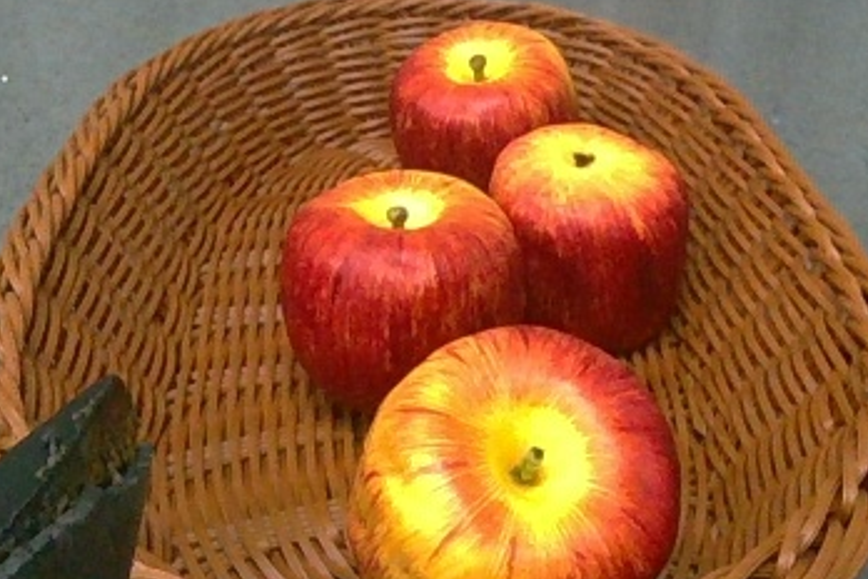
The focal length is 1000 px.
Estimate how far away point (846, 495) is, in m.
0.199
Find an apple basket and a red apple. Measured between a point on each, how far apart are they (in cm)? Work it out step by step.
Apple basket: pixel (133, 273), depth ≈ 32.1 cm
Red apple: pixel (487, 81), depth ≈ 35.4 cm
Difference across the image ≈ 13.3 cm
Depth difference = 35.4 − 32.1 = 3.3 cm
Distance = √(difference across the image² + depth difference²) = √(13.3² + 3.3²) = 13.7 cm
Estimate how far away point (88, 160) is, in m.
0.321
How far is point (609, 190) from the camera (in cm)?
30.2
